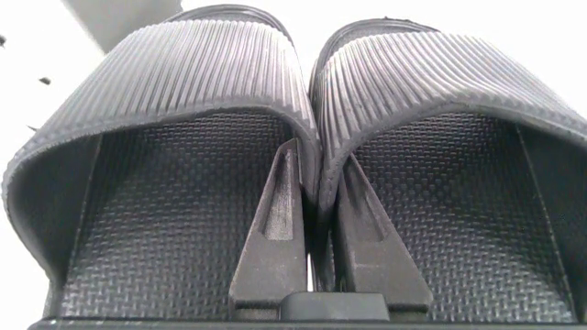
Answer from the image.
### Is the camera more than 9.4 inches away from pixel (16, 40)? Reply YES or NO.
YES

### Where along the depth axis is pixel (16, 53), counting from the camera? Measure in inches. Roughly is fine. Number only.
14

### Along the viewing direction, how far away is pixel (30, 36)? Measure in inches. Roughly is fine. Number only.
14

